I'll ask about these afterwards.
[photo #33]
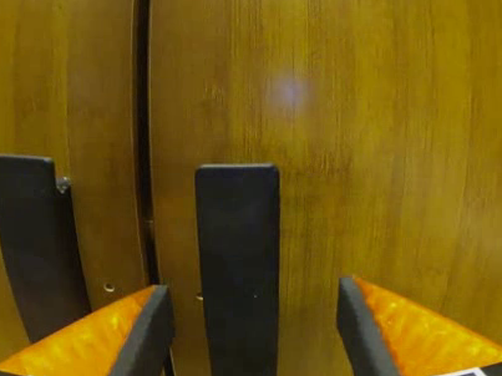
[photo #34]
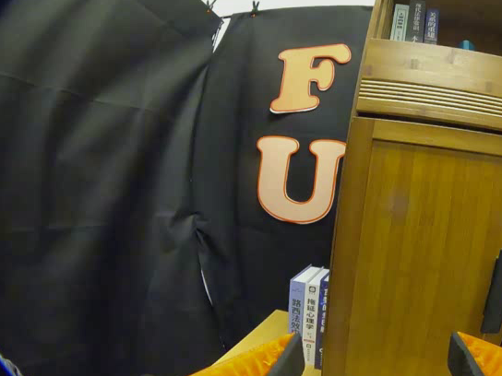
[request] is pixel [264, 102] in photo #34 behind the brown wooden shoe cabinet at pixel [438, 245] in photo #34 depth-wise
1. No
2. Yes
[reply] 2. Yes
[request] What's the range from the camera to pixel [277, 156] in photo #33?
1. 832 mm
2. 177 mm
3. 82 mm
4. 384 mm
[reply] 2. 177 mm
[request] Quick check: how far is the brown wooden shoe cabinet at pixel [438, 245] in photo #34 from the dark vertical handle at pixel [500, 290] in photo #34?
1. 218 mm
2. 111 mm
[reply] 2. 111 mm
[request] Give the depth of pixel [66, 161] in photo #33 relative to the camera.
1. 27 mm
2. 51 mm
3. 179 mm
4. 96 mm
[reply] 3. 179 mm
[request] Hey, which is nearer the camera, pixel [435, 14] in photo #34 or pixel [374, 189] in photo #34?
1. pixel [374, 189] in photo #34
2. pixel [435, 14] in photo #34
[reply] 1. pixel [374, 189] in photo #34
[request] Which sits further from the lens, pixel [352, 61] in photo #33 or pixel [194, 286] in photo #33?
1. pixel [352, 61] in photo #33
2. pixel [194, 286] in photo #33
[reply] 2. pixel [194, 286] in photo #33
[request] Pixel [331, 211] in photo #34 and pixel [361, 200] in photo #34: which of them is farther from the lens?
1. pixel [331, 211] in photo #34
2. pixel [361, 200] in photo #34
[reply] 1. pixel [331, 211] in photo #34
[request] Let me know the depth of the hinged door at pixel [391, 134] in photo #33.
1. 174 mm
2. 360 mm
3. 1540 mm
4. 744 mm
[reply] 1. 174 mm
